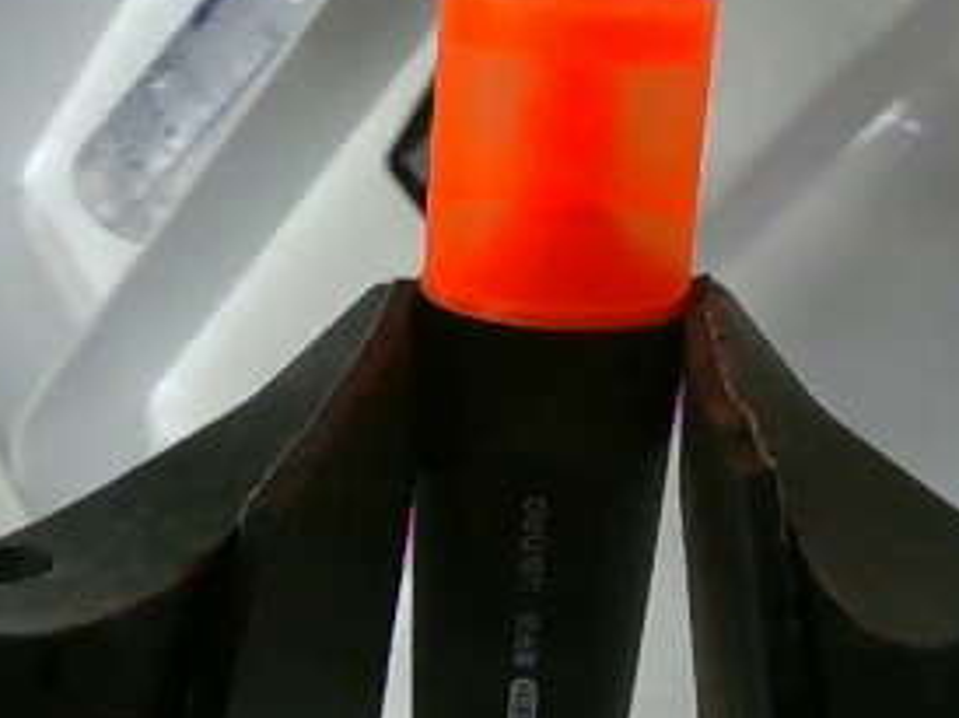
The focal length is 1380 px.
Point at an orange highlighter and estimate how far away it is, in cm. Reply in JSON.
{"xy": [572, 183], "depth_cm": 12.7}
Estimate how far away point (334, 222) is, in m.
0.31
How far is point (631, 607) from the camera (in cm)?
14.6
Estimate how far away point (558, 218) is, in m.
0.13
